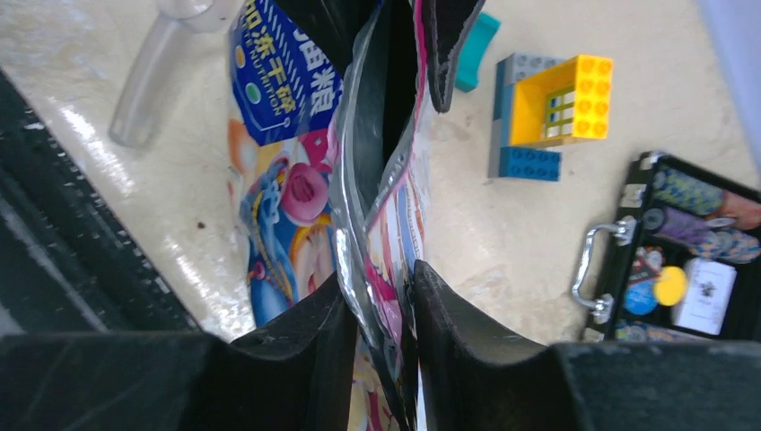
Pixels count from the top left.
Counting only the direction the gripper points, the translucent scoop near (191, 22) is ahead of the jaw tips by 29.0 centimeters.
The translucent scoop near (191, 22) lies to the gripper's left.
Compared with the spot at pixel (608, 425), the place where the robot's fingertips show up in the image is higher.
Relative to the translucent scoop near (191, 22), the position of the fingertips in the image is lower.
